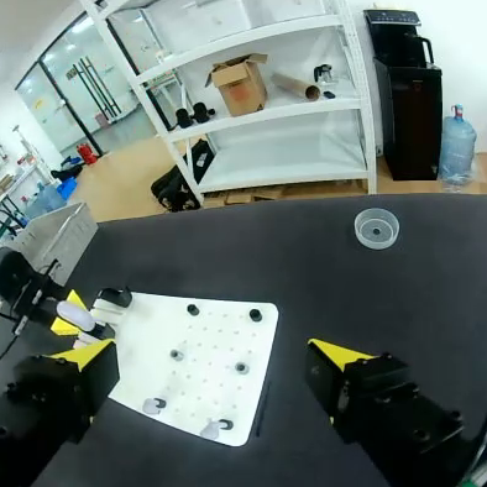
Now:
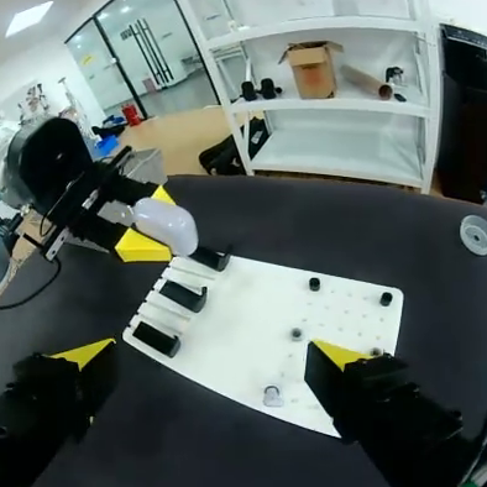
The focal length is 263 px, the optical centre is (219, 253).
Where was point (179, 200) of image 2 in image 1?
[104, 246]
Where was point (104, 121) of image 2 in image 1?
[62, 163]
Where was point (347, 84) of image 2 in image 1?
[279, 92]
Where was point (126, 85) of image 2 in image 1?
[78, 125]
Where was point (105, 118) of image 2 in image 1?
[63, 159]
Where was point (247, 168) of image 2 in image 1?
[196, 192]
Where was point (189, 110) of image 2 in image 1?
[140, 141]
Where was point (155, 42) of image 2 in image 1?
[99, 78]
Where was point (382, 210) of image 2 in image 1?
[269, 225]
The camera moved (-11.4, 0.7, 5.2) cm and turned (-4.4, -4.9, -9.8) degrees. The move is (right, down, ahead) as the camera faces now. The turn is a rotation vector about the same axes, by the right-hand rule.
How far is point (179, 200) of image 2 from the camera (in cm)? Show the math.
Match in image 1: (104, 246)
Lens distortion: too large to triangulate
Estimated depth ≈ 47.8 cm
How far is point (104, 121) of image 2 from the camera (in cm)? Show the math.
Match in image 1: (62, 163)
Lens distortion: too large to triangulate
Estimated depth ≈ 430.8 cm
